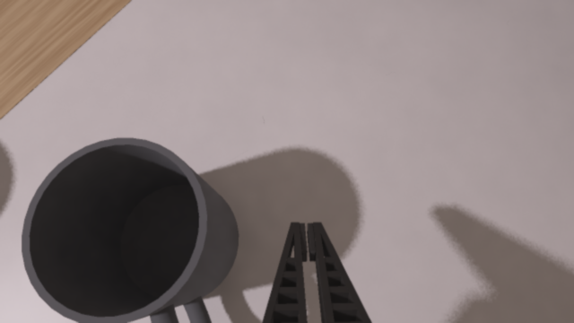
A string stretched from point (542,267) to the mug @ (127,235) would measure twenty-four centimetres.
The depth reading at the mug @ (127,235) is twenty-three centimetres.
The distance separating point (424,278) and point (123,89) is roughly twenty-two centimetres.
